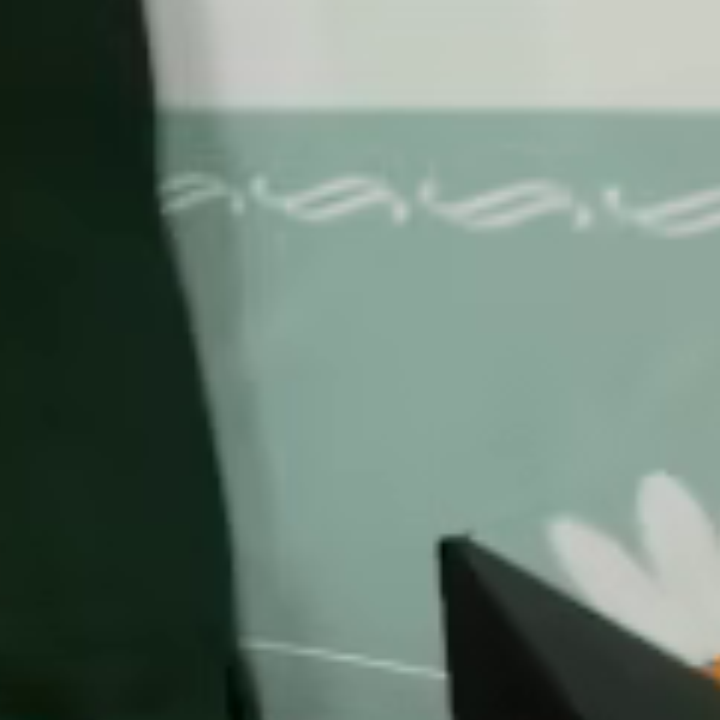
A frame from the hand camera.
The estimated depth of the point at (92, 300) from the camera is 31.5 cm.
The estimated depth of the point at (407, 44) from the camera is 26.8 cm.
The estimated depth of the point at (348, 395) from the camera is 30.9 cm.
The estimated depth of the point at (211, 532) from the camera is 33.6 cm.
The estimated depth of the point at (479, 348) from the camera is 29.3 cm.
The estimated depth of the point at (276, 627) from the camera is 34.5 cm.
